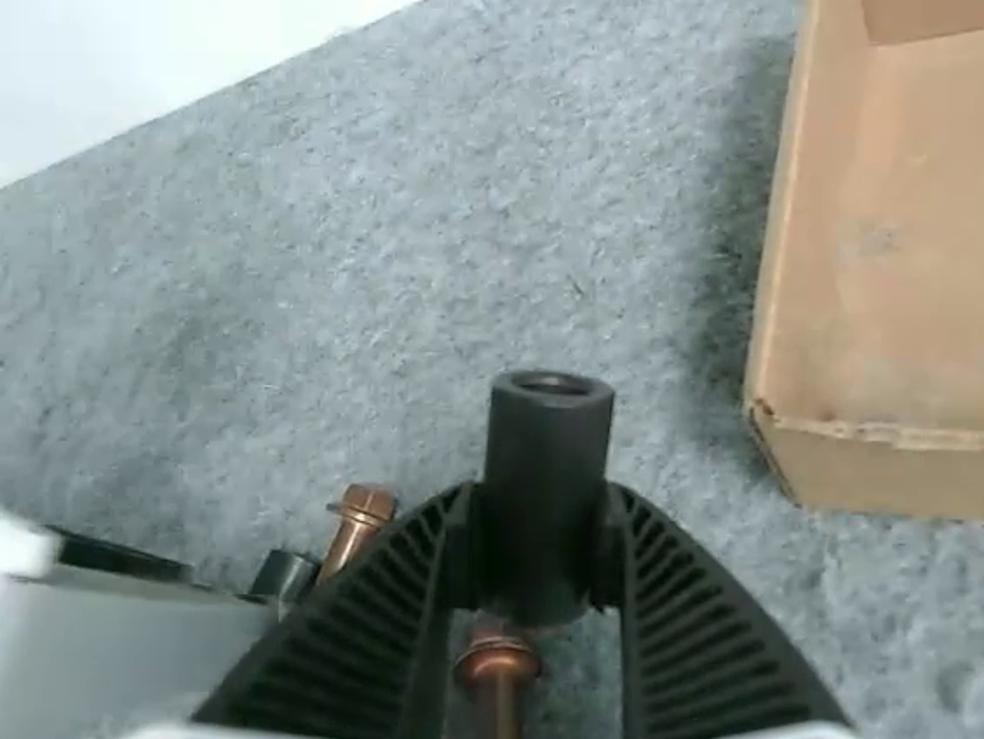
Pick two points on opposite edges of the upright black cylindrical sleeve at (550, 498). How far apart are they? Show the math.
Real size ≈ 1.8 cm
Edges: (486, 492), (600, 503)
Apparent size = √((600 − 486)² + (503 − 492)²) = 115 px
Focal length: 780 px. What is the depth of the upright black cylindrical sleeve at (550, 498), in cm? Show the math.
Distance = focal length × real size ÷ apparent size = 780 × 1.8 ÷ 115 = 12.2 cm
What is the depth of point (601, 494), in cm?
12.5
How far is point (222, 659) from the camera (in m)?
0.15
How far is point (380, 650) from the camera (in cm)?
8.8
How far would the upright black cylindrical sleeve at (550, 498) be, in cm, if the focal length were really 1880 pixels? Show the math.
Distance = focal length × real size ÷ apparent size = 1880 × 1.8 ÷ 115 = 29.4 cm
